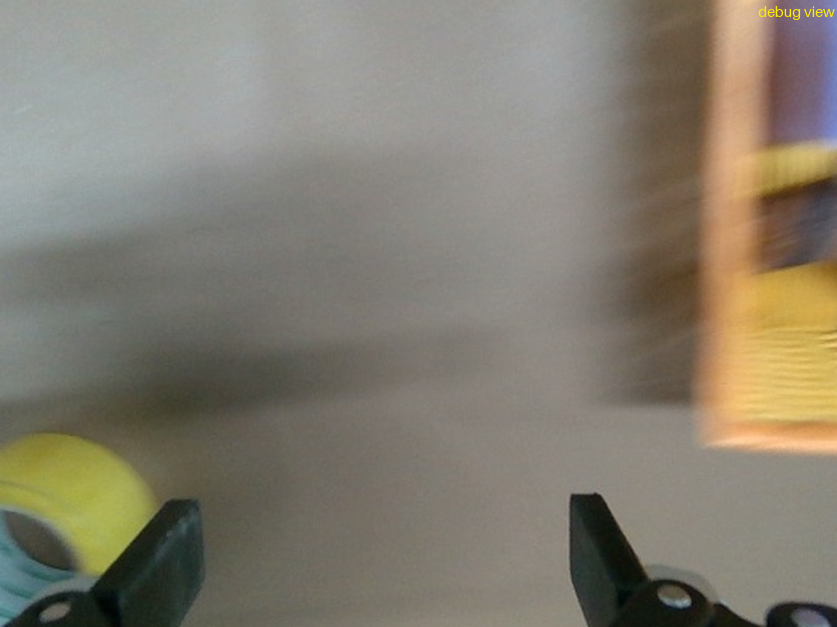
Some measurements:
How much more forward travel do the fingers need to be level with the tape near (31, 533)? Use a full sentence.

Depth-wise, along the approach, the tape near (31, 533) lies in front of the fingers by 161 mm.

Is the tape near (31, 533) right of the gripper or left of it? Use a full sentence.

To bring the tool in line with the tape near (31, 533), nudge it left.

